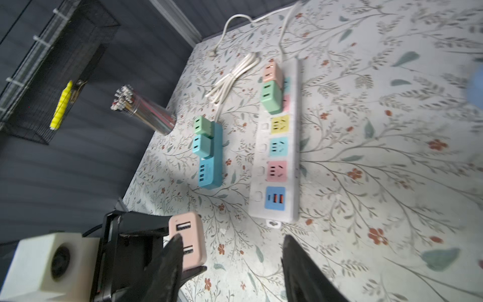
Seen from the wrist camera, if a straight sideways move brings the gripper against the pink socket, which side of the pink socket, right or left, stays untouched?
Right
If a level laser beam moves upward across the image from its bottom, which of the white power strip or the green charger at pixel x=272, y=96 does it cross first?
The white power strip
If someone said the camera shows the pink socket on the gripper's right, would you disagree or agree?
Agree
